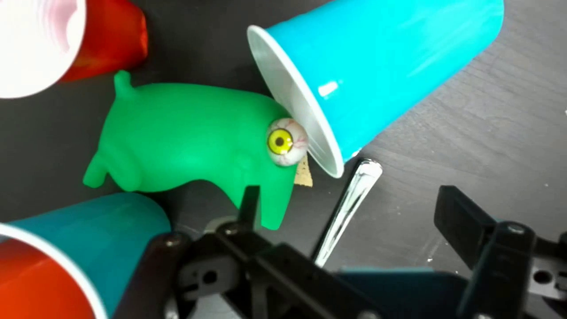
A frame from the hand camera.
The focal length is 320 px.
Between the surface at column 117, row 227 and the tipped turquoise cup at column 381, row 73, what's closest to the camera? The tipped turquoise cup at column 381, row 73, it seems.
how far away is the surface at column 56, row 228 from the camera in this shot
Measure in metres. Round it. 0.15 m, roughly.
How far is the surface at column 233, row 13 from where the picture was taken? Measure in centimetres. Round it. Approximately 23 cm.
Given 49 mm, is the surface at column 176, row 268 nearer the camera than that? Nope
